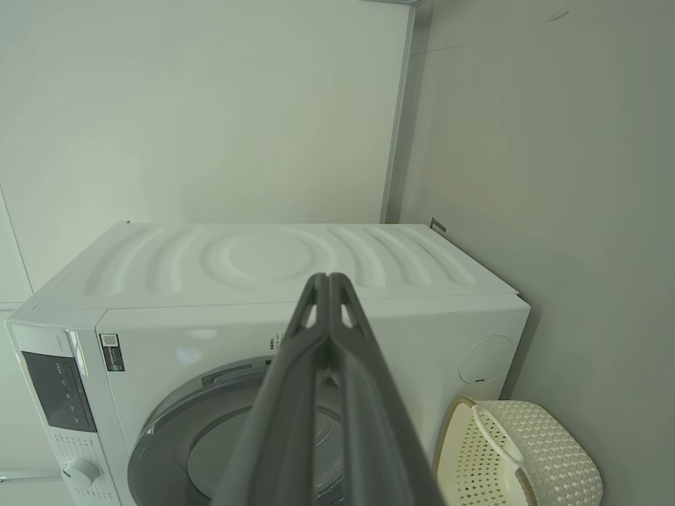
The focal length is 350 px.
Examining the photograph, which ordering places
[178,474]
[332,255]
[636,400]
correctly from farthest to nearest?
[332,255], [178,474], [636,400]

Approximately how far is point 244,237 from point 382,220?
0.543 metres

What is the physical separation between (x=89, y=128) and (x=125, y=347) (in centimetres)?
73.1

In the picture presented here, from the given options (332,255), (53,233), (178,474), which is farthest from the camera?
(53,233)

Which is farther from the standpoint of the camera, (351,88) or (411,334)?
(351,88)

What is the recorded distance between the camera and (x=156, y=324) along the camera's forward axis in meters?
0.504

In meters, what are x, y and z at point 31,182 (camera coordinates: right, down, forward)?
(-0.859, -0.201, 0.923)

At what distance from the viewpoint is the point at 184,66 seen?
925 mm

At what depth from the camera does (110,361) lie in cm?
50.6

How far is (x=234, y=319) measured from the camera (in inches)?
20.82

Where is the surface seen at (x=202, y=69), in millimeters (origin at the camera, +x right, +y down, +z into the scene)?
(-361, -487, 935)

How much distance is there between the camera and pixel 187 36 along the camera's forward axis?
90.7cm

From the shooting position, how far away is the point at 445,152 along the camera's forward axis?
92.8 cm

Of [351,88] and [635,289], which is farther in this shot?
[351,88]

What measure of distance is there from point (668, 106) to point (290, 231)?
0.661 m

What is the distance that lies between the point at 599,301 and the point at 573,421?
178 mm

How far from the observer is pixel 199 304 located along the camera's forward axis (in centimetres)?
57.0

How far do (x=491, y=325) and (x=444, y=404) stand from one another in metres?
0.159

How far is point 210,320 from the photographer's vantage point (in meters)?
0.521

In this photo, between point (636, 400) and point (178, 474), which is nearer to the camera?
point (636, 400)

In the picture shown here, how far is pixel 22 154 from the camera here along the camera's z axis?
900mm

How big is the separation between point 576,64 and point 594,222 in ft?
0.825

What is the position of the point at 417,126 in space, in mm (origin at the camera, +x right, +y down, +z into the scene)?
(238, -380, 1100)
